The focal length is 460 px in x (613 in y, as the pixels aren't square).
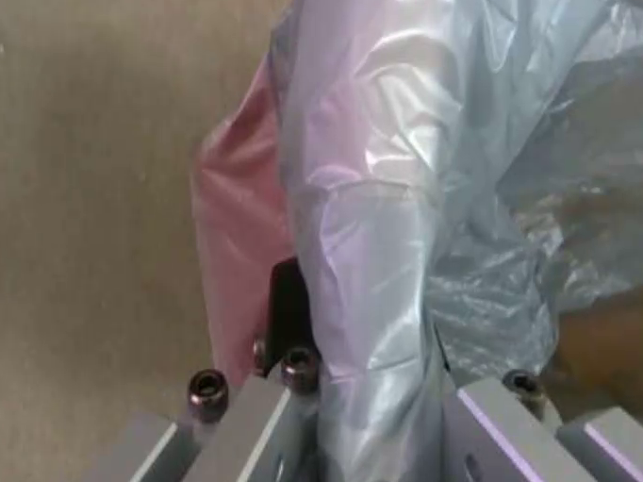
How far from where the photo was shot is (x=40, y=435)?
0.913ft

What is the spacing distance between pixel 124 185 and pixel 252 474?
0.938ft

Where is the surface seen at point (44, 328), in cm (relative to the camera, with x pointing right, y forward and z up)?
(-17.8, 28.8, -4.2)

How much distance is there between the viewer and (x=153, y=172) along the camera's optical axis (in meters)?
0.33

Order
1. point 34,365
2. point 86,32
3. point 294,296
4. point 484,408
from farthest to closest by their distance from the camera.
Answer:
1. point 86,32
2. point 34,365
3. point 294,296
4. point 484,408

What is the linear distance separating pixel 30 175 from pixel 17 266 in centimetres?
4.7

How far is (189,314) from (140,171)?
86 millimetres

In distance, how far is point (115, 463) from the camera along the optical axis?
0.08 m

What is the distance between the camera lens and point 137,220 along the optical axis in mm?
322

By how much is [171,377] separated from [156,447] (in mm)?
250

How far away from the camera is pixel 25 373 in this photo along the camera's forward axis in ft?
0.92

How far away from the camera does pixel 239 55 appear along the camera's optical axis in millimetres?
374

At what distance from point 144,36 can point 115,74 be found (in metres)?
0.03

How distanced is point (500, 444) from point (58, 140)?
32.5cm

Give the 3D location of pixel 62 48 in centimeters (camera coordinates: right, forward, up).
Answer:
(-18.6, 32.2, 10.4)

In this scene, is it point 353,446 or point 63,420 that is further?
point 63,420

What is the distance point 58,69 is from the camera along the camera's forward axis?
1.046ft

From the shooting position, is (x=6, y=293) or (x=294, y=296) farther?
(x=6, y=293)

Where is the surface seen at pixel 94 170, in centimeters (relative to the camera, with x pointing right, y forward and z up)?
(-16.0, 31.8, 3.7)

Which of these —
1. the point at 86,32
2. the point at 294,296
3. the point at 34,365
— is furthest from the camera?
the point at 86,32

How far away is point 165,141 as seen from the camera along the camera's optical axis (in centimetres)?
34.2

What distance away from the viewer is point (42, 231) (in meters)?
0.30

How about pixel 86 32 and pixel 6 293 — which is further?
pixel 86 32
